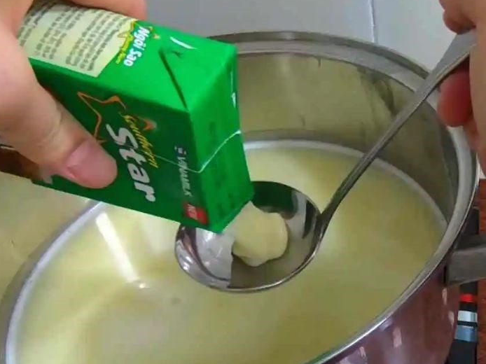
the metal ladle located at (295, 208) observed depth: 60 cm
